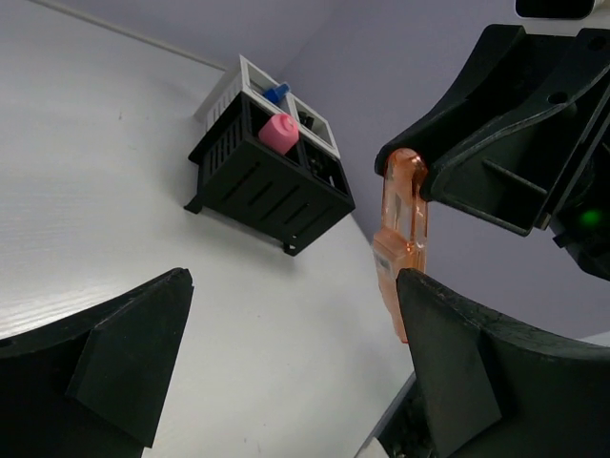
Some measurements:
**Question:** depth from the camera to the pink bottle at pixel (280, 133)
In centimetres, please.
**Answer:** 44.1 cm.

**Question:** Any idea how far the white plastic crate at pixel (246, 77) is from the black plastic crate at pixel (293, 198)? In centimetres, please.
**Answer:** 18.1 cm.

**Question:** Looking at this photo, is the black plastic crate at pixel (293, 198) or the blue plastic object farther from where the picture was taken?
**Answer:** The blue plastic object.

